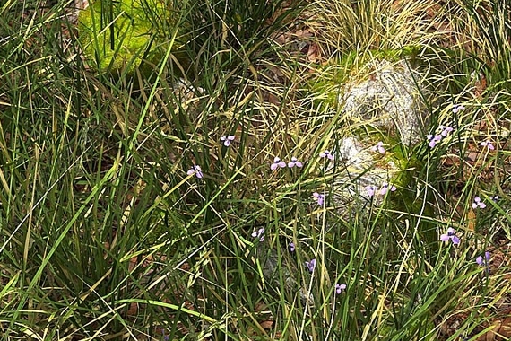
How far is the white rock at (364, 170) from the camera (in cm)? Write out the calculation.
Edges: (334, 172), (404, 172)
Actual size ≈ 21.2 cm
Size in the image = 404 − 334 = 70 px
Focal length ≈ 1180 px
Depth = focal length × actual size ÷ size in the image = 1180 × 21.2 ÷ 70 = 357.4 cm
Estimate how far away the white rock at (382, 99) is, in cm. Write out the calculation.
Edges: (402, 61), (403, 146)
Actual size ≈ 27.0 cm
Size in the image = √((403 − 402)² + (146 − 61)²) = 85 px
Depth = focal length × actual size ÷ size in the image = 1180 × 27.0 ÷ 85 = 374.8 cm
